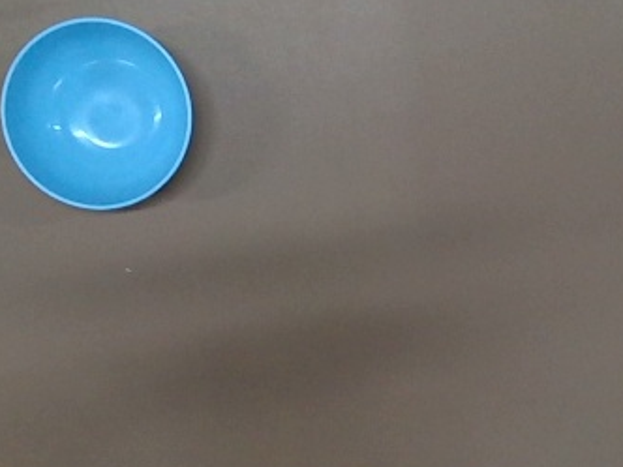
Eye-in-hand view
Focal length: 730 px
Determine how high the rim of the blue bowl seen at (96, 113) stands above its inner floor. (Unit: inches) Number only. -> 1.4
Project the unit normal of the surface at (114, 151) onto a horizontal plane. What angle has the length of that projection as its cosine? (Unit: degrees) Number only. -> 79
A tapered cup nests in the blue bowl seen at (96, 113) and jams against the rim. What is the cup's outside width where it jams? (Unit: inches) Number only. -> 5.0
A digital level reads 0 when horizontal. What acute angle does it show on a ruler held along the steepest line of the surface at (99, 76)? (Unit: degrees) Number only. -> 15
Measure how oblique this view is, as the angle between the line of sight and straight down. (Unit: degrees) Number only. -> 11
